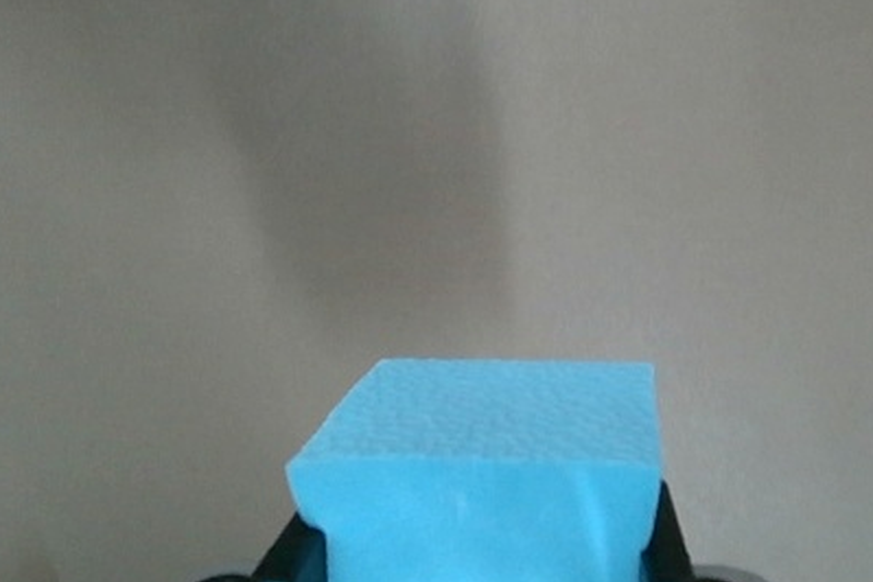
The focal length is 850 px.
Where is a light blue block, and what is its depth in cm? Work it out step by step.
Position in the image: (480, 495)
Opposite edges: (329, 554), (639, 554)
Apparent span = 639 - 329 = 310 px
Real span ≈ 4.9 cm
Distance = focal length × real span / apparent span = 850 × 4.9 / 310 = 13.4 cm
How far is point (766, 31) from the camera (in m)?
0.29
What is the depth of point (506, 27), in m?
0.28
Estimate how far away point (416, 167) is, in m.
0.28
